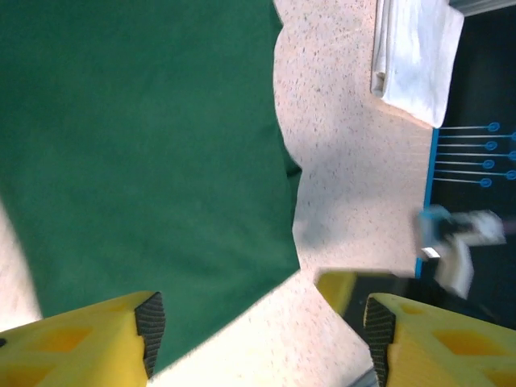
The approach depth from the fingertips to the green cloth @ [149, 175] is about 13.0 centimeters.
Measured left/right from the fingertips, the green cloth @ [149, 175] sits 7.9 centimeters to the left.
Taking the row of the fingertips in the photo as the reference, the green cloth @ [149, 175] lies above it.
